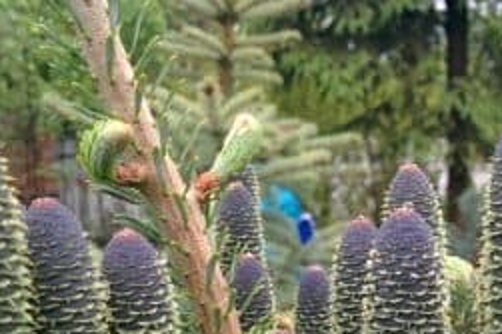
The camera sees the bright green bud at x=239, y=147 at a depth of 40.5 cm.
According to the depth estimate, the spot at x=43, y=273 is 35.5 cm from the camera.
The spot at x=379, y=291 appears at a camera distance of 37.8 cm.
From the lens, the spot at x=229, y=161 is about 40.3 cm away.
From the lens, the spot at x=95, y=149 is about 36.1 cm away.
